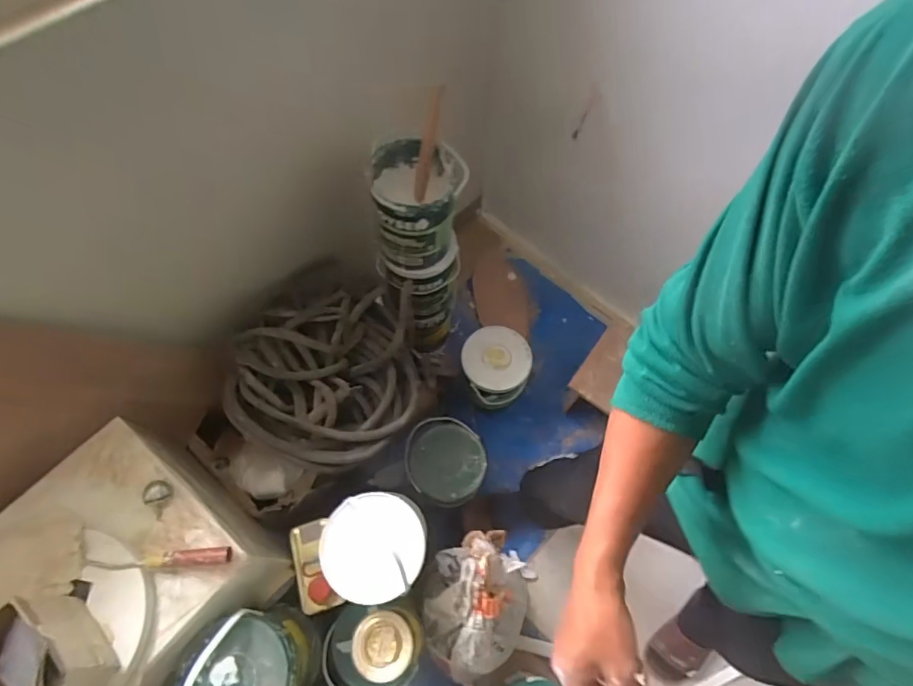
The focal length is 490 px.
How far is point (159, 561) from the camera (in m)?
0.748
